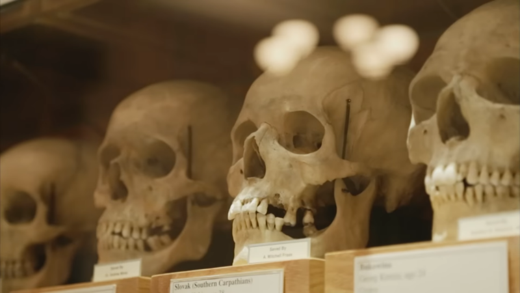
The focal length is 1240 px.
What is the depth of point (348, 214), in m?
1.012
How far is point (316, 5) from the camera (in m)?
1.087
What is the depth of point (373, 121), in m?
1.027
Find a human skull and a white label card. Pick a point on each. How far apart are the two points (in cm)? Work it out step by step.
Human skull: pixel (311, 154), depth: about 101.7 cm
White label card: pixel (279, 251), depth: about 97.8 cm
Gap in the image plane: about 8.0 cm
Depth gap = 101.7 - 97.8 = 3.9 cm
Total distance = sqrt(gap in the image plane^2 + depth gap^2) = sqrt(8.0^2 + 3.9^2) = 8.9 cm
